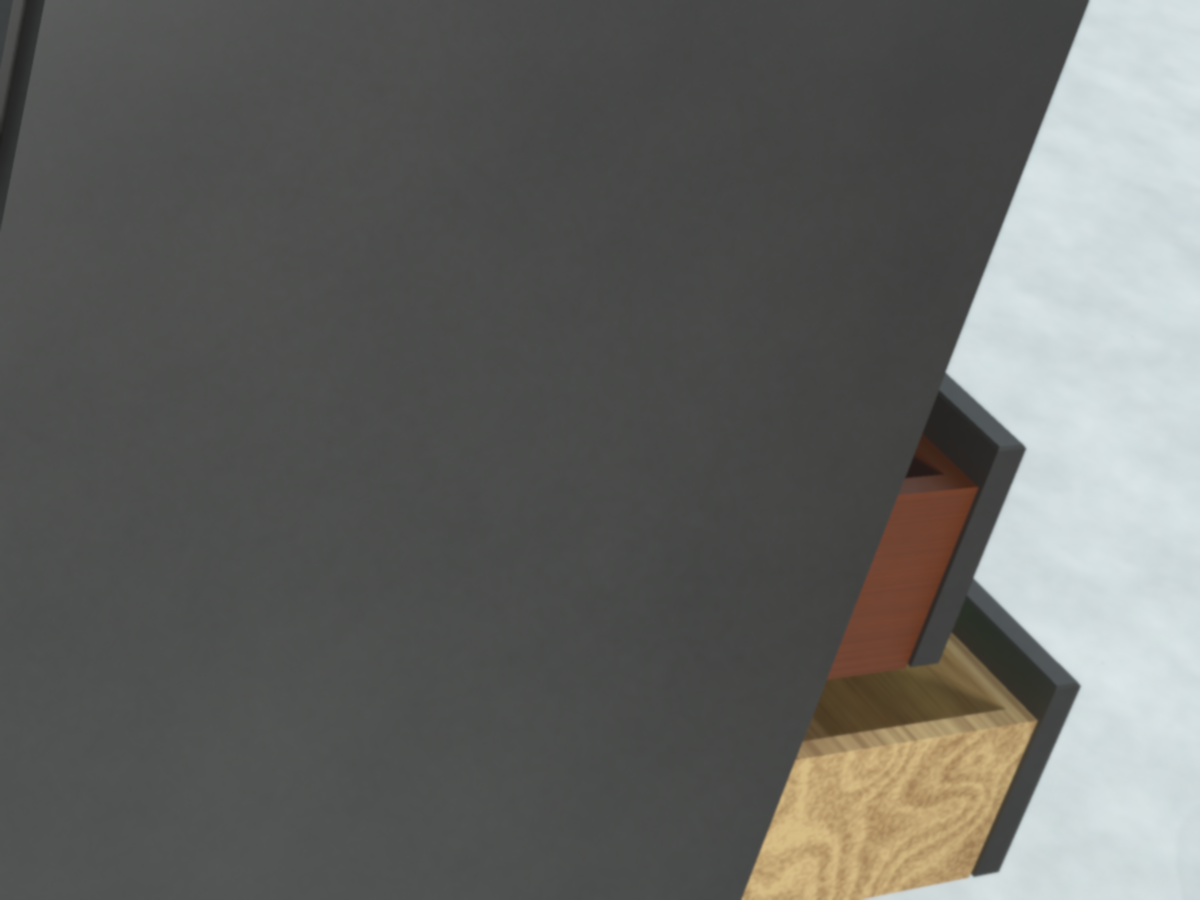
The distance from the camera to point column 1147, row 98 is 2125 millimeters.
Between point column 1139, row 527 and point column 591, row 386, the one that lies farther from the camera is point column 1139, row 527.
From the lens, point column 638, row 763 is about 866 millimeters away.
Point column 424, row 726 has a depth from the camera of 807 millimeters.
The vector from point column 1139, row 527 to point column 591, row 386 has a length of 852 millimeters.
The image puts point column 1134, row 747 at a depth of 1376 millimeters.
